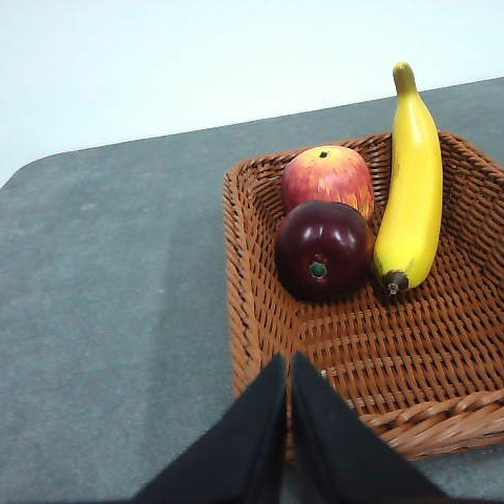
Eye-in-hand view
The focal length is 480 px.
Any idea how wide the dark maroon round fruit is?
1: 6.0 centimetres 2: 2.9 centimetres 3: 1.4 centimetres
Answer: 1
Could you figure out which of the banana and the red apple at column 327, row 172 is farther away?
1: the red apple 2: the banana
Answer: 1
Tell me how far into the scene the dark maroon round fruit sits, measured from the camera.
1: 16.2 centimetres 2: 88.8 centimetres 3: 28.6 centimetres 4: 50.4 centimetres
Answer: 3
